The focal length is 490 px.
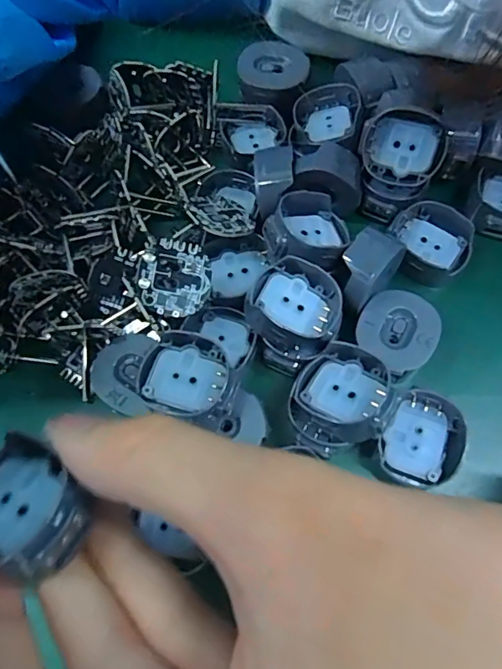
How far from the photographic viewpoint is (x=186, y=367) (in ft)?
0.473

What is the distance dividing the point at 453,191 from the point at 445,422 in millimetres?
96

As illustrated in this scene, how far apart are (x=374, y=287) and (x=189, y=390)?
68 mm

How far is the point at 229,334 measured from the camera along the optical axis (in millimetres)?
163

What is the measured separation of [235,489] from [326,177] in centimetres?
12.6

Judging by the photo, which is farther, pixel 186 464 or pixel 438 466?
pixel 438 466

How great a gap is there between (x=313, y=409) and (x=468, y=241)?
0.281 ft

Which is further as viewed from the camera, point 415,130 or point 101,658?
point 415,130

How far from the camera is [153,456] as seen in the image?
8.3 cm

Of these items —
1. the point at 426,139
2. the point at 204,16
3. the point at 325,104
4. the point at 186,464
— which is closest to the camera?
the point at 186,464

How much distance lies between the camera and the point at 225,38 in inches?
9.16

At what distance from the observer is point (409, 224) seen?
0.176m

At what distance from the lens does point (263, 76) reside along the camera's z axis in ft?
0.641

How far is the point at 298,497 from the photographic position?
0.069 metres

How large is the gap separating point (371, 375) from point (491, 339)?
0.053m

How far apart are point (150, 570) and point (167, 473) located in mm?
31

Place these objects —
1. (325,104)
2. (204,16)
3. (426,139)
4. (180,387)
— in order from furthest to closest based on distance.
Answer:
(204,16) → (325,104) → (426,139) → (180,387)

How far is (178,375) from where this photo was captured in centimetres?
14.3

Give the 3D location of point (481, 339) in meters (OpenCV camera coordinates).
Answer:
(0.078, 0.002, 0.165)

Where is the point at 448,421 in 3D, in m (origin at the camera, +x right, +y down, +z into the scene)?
(0.060, 0.027, 0.148)

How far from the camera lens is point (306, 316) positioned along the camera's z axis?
0.502ft

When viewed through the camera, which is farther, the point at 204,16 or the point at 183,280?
the point at 204,16

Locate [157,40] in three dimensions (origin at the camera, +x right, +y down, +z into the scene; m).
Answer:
(-0.045, -0.143, 0.236)
